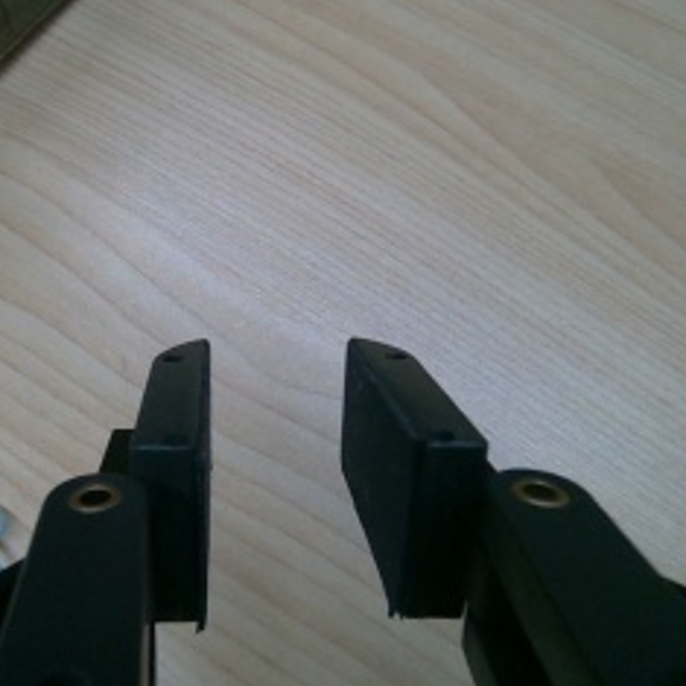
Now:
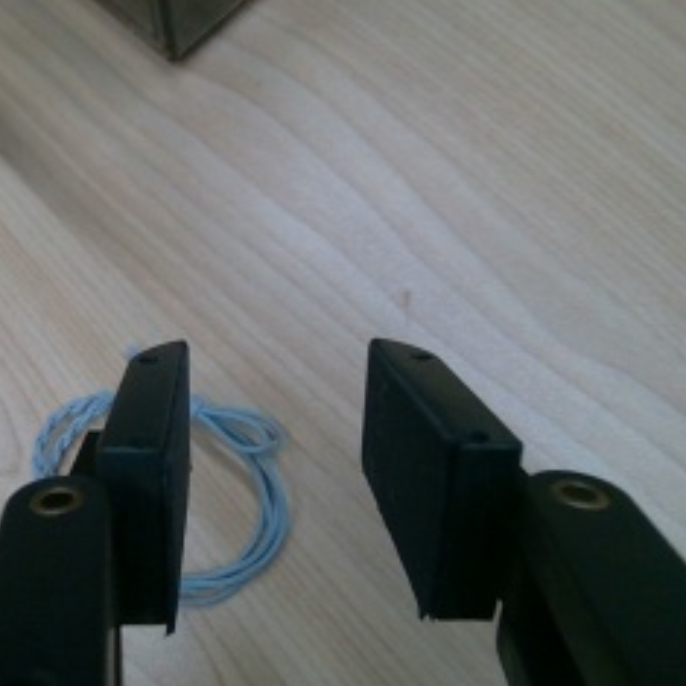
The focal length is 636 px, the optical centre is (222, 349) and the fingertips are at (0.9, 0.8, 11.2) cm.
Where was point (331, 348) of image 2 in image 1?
[54, 426]
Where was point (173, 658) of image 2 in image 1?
out of view
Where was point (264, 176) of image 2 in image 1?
out of view
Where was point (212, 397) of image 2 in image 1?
out of view
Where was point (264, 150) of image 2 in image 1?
out of view
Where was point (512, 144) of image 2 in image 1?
[213, 204]
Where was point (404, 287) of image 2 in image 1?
[121, 354]
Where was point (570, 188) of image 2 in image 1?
[269, 234]
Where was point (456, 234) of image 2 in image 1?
[168, 296]
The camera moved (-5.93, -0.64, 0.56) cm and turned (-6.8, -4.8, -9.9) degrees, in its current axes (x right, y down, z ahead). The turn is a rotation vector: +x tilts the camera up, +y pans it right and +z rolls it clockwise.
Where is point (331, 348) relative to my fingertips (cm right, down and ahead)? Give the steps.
In image 1: (54, 426)
Lens distortion: small
With the camera's turn undone = (54, 426) rotated by (6.8, 4.8, 9.9) degrees = (106, 325)
Disparity in x = 106 - 331 = -225 px
Pixels from centre = 106 - 222 = -116 px
Depth = (focal length · move right - pixels from centre · move ahead) / disparity = (636 · (-5.93) - (-116) · 0.56) / (-225) = (-3771.48 - (-64.96)) / (-225) = -3706.52 / (-225) = 16.5 cm
Right of the camera = (x - centre x) · depth / focal length = (331 - 222) · 16.5 / 636 = 2.8 cm
Down from the camera = (y - centre y) · depth / focal length = (348 - 349) · 16.5 / 636 = 0.0 cm
Offset = (right, down, depth) - fingertips = (2.8, 0.0, 16.5) - (0.9, 0.8, 11.2) = (1.9, -0.8, 5.3) cm
Between the fingers? no
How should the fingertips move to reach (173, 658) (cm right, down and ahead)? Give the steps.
In image 1: out of view, so can't triangulate
Estimated depth ≈ 14.8 cm
Right of the camera = (x - centre x) · depth / focal length = (173 - 222) · 14.8 / 636 = -1.1 cm
Down from the camera = (y - centre y) · depth / focal length = (658 - 349) · 14.8 / 636 = 7.2 cm
Offset = (right, down, depth) - fingertips = (-1.1, 7.2, 14.8) - (0.9, 0.8, 11.2) = (-2.0, 6.4, 3.6) cm
Between the fingers? no
